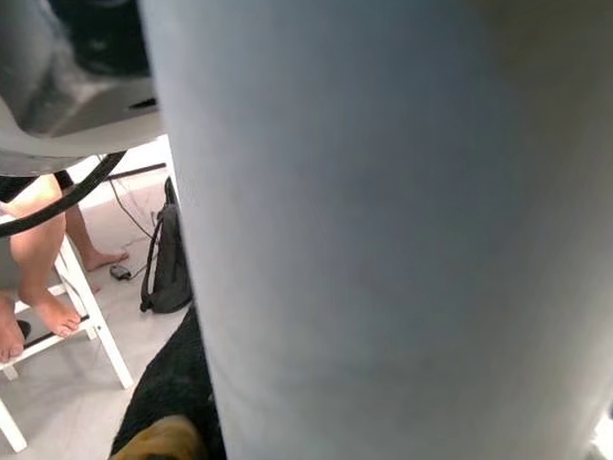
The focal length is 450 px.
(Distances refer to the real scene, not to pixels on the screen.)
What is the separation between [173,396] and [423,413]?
3.8 centimetres

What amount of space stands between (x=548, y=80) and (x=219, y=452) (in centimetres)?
6.7

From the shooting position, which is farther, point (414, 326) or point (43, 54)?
point (43, 54)

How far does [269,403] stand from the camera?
0.210 ft

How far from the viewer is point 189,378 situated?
0.07 metres

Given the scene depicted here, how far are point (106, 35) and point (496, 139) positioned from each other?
6.1cm

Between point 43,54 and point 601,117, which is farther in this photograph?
point 43,54

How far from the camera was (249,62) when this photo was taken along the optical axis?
0.05 m

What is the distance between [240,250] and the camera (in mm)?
58

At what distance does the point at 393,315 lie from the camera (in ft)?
0.18

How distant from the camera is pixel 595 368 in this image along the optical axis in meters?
0.06

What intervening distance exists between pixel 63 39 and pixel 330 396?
69 millimetres

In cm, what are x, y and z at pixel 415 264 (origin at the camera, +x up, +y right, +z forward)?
(-0.4, 1.3, 5.3)

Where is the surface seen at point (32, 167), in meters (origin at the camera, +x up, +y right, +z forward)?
(0.021, -0.093, 0.150)

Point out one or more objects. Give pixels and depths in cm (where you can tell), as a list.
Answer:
- leg (395, 226): 5.1 cm
- white stool (33, 351)

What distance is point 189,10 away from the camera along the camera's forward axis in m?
0.05

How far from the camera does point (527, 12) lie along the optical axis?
0.04 m
